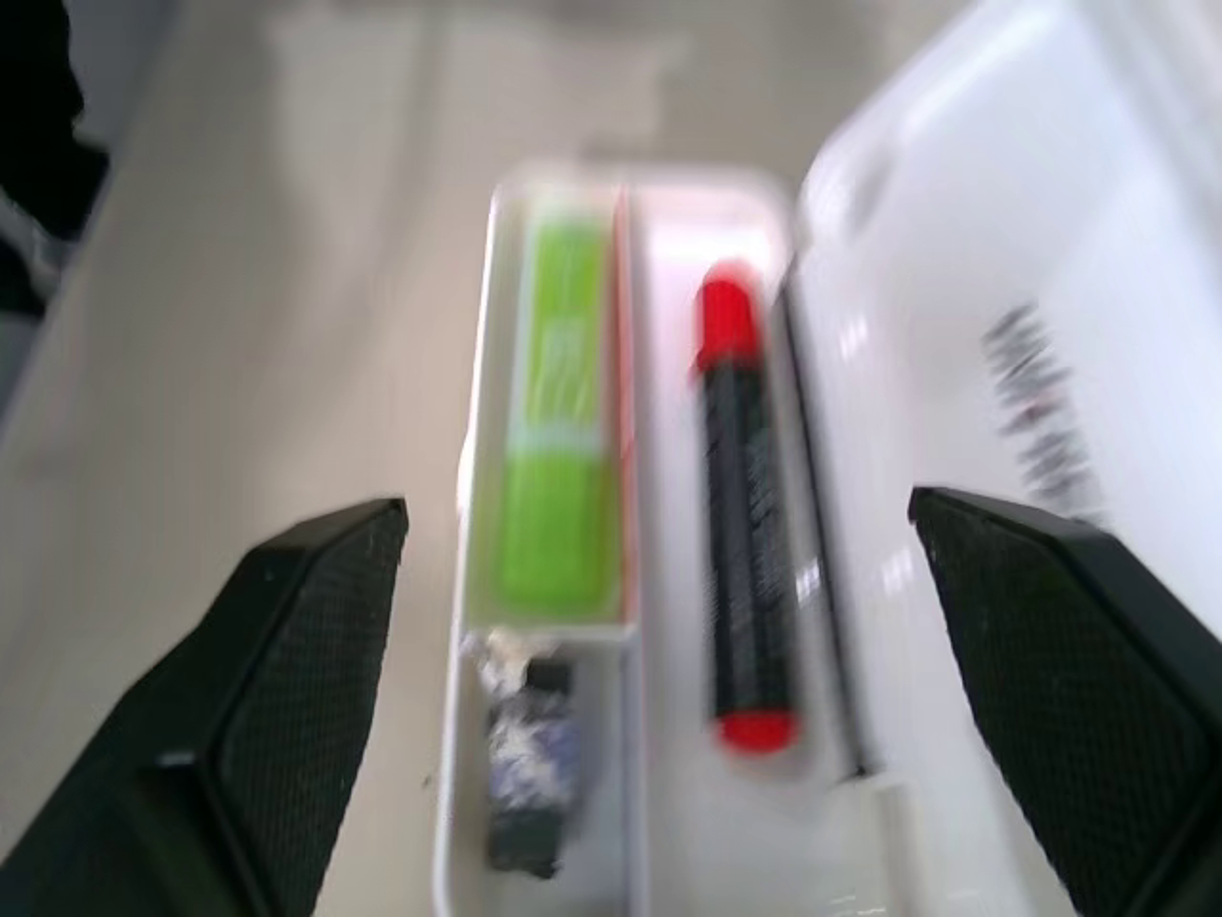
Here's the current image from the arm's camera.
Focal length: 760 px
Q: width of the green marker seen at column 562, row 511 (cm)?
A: roughly 2.2 centimeters
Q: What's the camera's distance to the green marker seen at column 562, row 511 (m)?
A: roughly 0.167 meters
